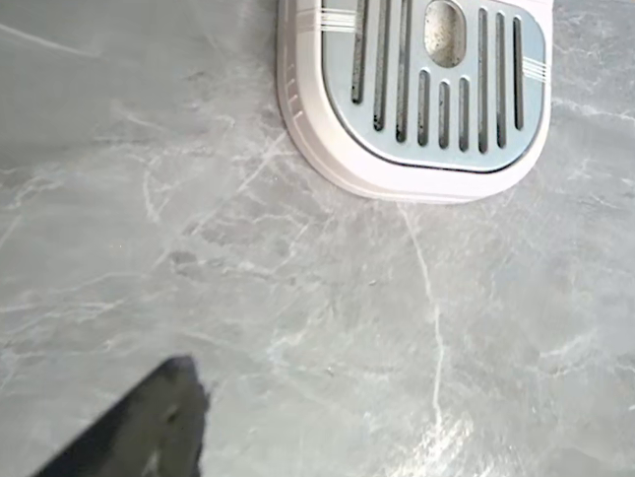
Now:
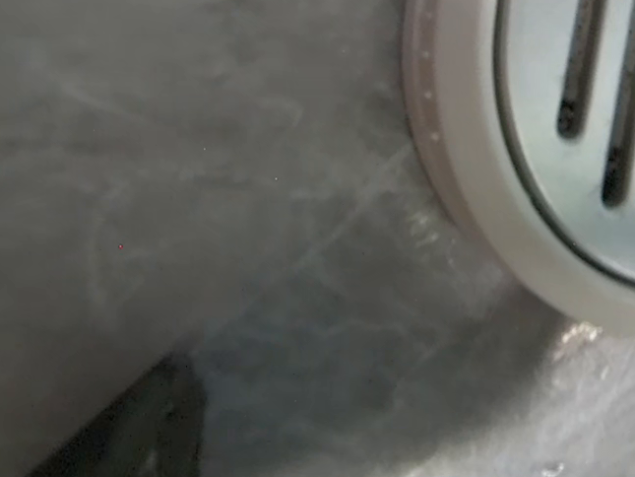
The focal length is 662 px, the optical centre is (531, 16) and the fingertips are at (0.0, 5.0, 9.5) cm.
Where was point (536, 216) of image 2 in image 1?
[346, 135]
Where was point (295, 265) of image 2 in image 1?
[237, 190]
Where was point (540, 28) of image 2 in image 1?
[339, 63]
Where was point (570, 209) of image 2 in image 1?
[361, 132]
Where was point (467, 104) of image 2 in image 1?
[313, 94]
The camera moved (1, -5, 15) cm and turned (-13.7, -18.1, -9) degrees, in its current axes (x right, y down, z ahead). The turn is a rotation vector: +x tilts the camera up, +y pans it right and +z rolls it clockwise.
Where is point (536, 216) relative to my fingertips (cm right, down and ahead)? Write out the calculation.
Same point in image 1: (346, 135)
Lens distortion: small
Corrected for the turn = (346, 135) rotated by (13.7, 18.1, 9) degrees = (557, -39)
Shift in y = -39 - 216 = -255 px
Pixels from centre = -39 - 16 = -55 px
Depth = (focal length · move down - pixels from centre · move ahead) / shift = (662 · (-5) - (-55) · 15) / (-255) = (-3310 - (-825)) / (-255) = -2485 / (-255) = 9.7 cm
Right of the camera ≈ 0.1 cm
Down from the camera ≈ 2.7 cm
From the fingertips = (right, down, depth) - fingertips = (0.1, 2.7, 9.7) - (0.0, 5.0, 9.5) = (0.1, -2.3, 0.2) cm
Would closing now pinch that exact spot? no
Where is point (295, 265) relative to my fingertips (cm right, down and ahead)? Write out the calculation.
Same point in image 1: (237, 190)
Lens distortion: small
Corrected for the turn = (237, 190) rotated by (13.7, 18.1, 9) degrees = (459, -7)
Shift in y = -7 - 265 = -272 px
Pixels from centre = -7 - 16 = -23 px
Depth = (focal length · move down - pixels from centre · move ahead) / shift = (662 · (-5) - (-23) · 15) / (-272) = (-3310 - (-345)) / (-272) = -2965 / (-272) = 10.9 cm
Right of the camera ≈ -3.9 cm
Down from the camera ≈ 3.8 cm
From the fingertips = (right, down, depth) - fingertips = (-3.9, 3.8, 10.9) - (0.0, 5.0, 9.5) = (-3.9, -1.2, 1.4) cm
Would closing now pinch that exact spot? no
